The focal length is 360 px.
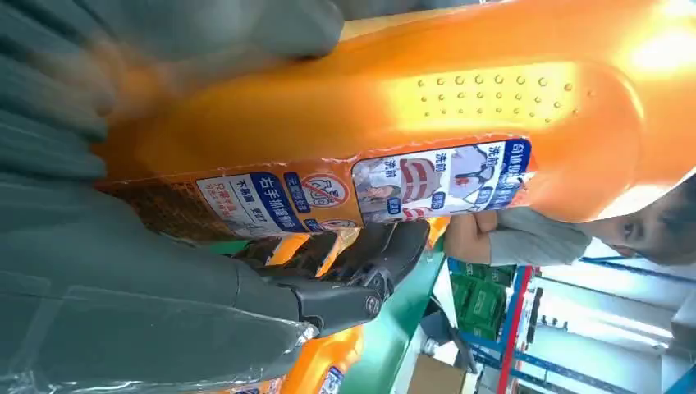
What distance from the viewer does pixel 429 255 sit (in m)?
0.79

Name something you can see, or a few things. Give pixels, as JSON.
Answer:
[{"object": "bottle", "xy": [460, 107]}]
